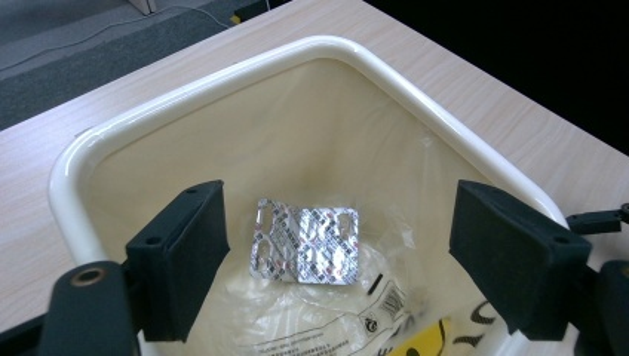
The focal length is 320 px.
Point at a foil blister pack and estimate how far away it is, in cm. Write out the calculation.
Position in the image: (304, 246)
Endpoints: (254, 237), (357, 249)
Size in pixels = sqrt((357 - 254)^2 + (249 - 237)^2) = 104 px
Real size ≈ 7.7 cm
Distance = focal length * real size / size in pixels = 320 * 7.7 / 104 = 23.7 cm
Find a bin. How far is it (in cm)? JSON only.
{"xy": [304, 125], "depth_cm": 21.2}
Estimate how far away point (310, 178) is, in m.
0.251
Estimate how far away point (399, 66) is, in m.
0.413
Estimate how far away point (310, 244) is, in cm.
24.4
